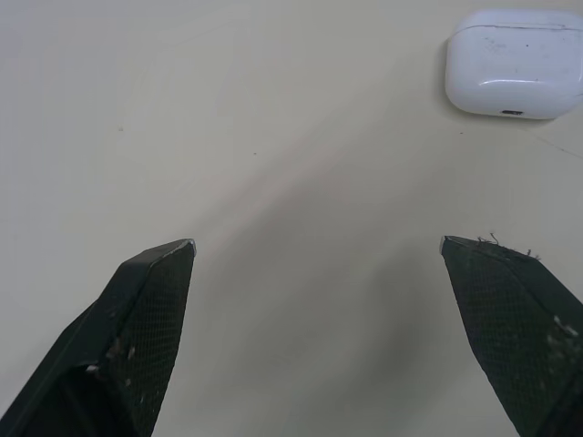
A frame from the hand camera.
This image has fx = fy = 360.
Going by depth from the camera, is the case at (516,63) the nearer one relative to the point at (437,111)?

yes

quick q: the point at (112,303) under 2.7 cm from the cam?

no

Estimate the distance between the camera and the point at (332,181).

Roughly 14.2 cm.

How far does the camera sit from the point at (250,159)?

I'd estimate 15.1 cm.

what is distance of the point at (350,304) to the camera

Approximately 12.2 cm.

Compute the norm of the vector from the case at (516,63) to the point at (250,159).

Best guess: 10.3 cm.

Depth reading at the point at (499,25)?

I'd estimate 12.5 cm.

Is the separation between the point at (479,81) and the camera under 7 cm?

no

